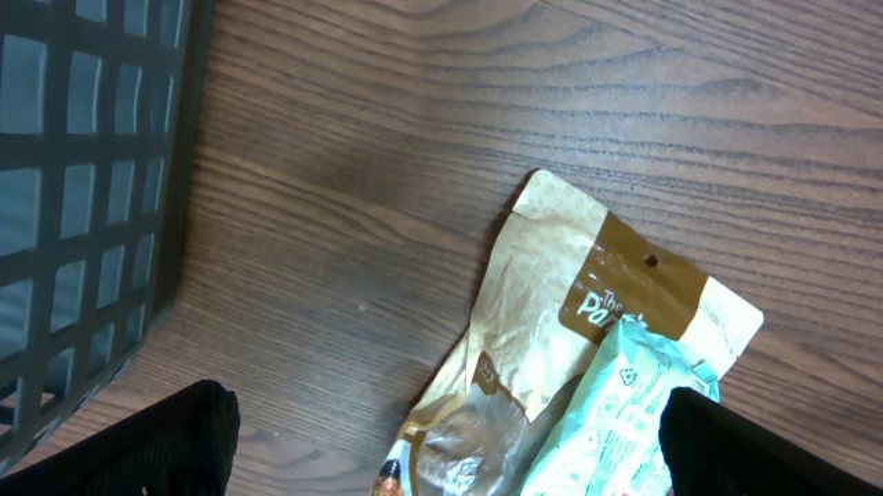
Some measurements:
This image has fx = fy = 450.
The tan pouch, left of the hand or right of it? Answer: right
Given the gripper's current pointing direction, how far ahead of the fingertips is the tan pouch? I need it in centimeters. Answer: 12.3 cm
